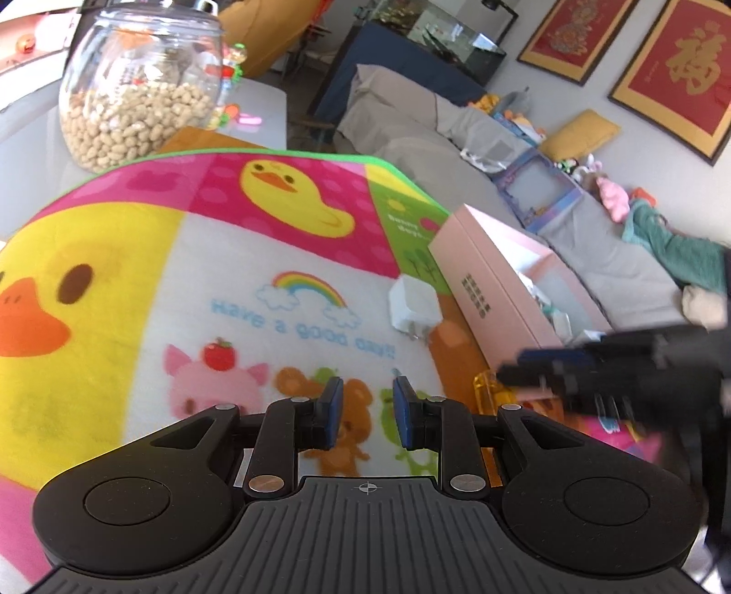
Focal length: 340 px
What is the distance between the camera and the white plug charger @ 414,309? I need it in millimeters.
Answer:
Maybe 249 millimeters.
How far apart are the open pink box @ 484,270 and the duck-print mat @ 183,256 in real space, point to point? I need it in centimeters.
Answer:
It comes to 25.2 centimeters.
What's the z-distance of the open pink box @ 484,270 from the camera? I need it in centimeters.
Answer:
Roughly 30.4 centimeters from the viewpoint.
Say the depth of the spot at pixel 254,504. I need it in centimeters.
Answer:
Looks like 5.3 centimeters.
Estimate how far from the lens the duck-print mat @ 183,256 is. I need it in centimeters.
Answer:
That's 19.4 centimeters.
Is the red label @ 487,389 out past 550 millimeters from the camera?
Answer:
no
